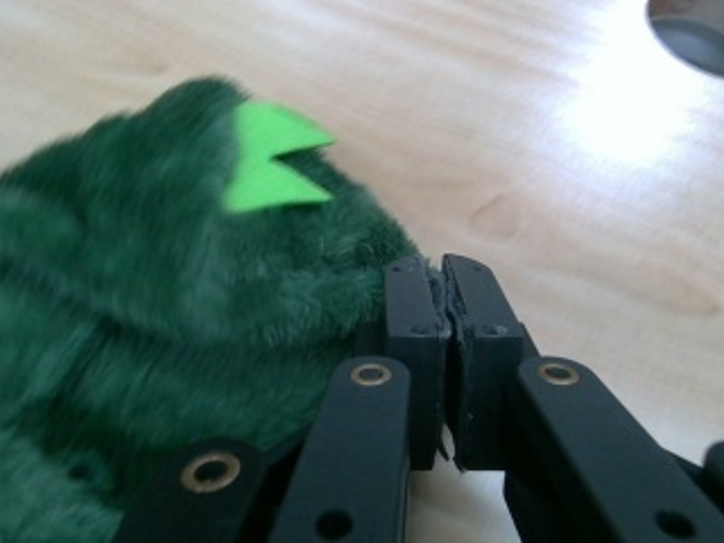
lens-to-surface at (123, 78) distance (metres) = 0.145
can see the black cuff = No
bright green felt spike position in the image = (268, 157)
